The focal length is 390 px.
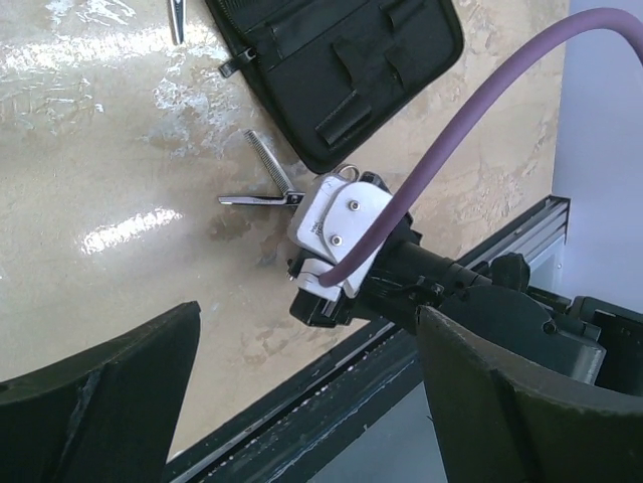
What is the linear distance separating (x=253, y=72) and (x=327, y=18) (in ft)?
0.263

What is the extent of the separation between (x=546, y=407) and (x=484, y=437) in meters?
0.028

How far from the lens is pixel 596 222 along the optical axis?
2.348 feet

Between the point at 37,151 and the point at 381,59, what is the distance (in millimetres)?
271

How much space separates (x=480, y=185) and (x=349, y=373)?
31.0 cm

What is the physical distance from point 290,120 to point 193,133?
0.248 feet

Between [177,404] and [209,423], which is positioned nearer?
[177,404]

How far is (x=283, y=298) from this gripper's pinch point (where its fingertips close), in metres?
0.235

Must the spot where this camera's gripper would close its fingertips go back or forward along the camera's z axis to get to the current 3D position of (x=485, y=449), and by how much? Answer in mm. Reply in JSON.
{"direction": "back", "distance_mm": 65}

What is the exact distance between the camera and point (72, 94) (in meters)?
0.234

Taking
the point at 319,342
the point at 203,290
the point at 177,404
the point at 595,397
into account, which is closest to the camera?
the point at 595,397

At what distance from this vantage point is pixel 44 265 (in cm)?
24.9

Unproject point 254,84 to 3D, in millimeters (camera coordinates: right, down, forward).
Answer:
(-56, -121, 295)

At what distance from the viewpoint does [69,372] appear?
0.263 ft

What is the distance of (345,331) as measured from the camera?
44.9 cm

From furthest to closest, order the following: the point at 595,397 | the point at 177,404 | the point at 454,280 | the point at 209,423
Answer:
the point at 209,423
the point at 454,280
the point at 177,404
the point at 595,397

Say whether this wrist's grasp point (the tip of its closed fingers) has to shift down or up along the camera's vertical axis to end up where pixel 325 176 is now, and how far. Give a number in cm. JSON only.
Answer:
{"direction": "up", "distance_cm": 6.0}

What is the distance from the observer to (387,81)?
351 millimetres

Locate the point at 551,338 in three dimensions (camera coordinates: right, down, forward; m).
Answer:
(0.091, 0.038, 0.159)

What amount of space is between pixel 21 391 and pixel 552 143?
0.741 metres

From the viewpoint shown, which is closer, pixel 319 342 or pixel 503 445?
pixel 503 445

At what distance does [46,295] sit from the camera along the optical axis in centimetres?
25.4

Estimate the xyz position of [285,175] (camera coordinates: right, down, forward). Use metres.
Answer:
(-0.037, -0.060, 0.343)

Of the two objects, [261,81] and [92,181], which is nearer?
[92,181]

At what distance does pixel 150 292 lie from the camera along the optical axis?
11.66 inches

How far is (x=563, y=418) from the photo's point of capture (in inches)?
2.23

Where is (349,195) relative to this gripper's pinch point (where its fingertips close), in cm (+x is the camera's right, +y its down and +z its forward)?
(1.9, -5.0, 5.6)
